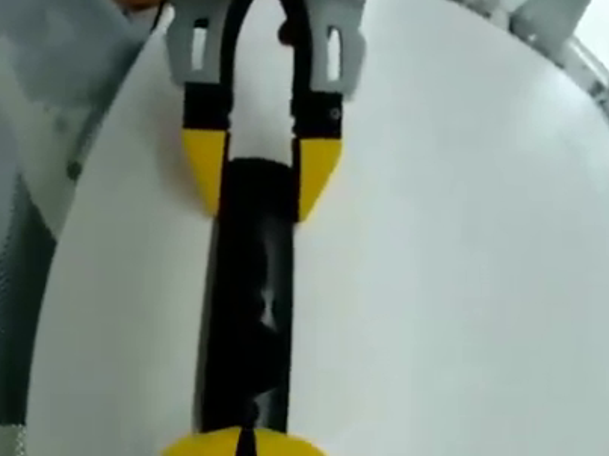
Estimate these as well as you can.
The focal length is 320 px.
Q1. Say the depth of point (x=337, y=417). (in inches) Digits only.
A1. 6

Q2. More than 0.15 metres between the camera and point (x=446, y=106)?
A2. Yes.

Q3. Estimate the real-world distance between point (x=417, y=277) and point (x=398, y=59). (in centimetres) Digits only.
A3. 25

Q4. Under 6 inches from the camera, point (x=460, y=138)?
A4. No.

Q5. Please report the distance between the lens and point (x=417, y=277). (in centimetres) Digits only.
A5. 19

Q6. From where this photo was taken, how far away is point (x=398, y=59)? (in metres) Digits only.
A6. 0.31

